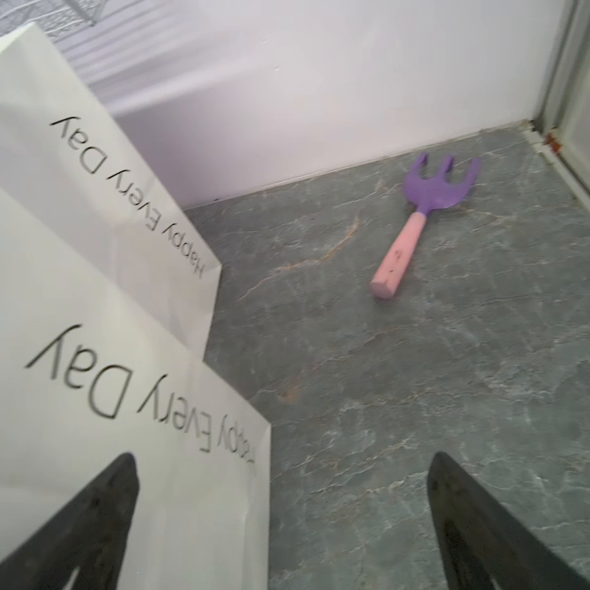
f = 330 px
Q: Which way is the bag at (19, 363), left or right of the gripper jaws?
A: left
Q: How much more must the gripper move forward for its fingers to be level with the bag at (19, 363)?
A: 2.7 centimetres
